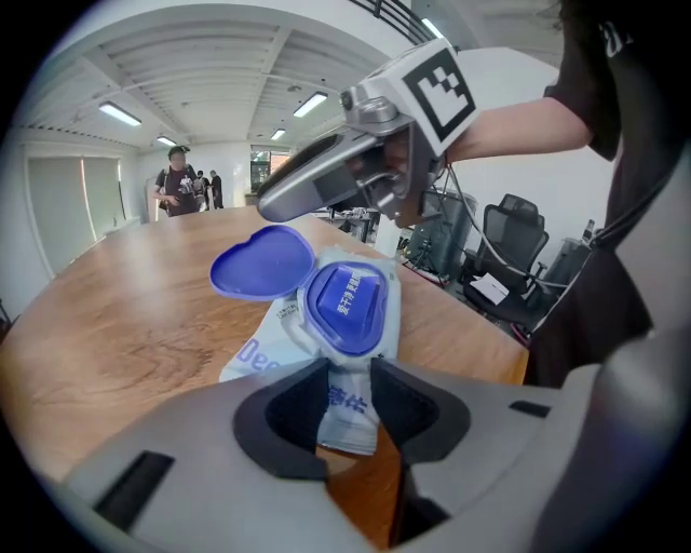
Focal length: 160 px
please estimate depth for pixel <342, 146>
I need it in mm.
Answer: About 95 mm
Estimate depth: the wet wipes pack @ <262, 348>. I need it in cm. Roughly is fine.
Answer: About 9 cm
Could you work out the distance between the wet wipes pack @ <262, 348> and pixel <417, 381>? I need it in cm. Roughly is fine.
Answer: About 9 cm
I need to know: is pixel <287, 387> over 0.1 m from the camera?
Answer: No
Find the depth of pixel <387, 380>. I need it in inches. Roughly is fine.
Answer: About 3 in
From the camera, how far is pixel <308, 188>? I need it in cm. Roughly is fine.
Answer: About 10 cm
